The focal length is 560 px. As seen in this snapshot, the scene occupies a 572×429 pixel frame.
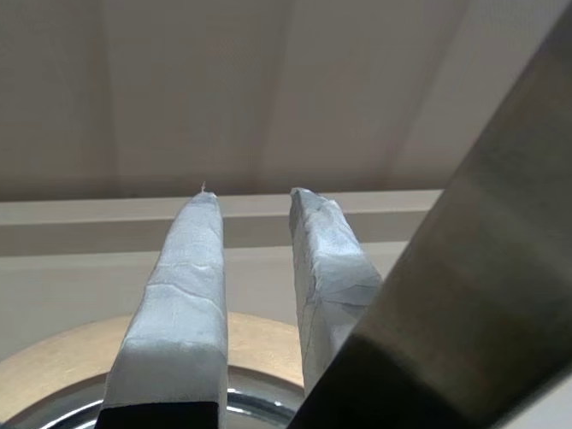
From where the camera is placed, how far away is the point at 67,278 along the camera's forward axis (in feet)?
0.950

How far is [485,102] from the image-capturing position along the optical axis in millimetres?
291

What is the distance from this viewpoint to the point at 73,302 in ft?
0.920

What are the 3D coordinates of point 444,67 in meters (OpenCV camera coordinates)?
(0.071, -0.067, 0.271)

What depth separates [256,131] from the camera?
11.16 inches

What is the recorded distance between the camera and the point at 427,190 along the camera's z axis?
1.107 ft

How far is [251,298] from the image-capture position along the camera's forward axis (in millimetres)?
300

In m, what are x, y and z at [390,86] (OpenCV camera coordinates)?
(0.048, -0.060, 0.275)

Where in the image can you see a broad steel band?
[523, 253]

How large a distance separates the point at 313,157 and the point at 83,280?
141 mm

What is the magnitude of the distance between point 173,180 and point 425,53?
0.458ft

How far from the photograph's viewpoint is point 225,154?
292 millimetres

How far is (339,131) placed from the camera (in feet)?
0.957

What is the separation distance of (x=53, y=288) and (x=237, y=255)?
10.3 cm

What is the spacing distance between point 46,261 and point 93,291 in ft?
0.112
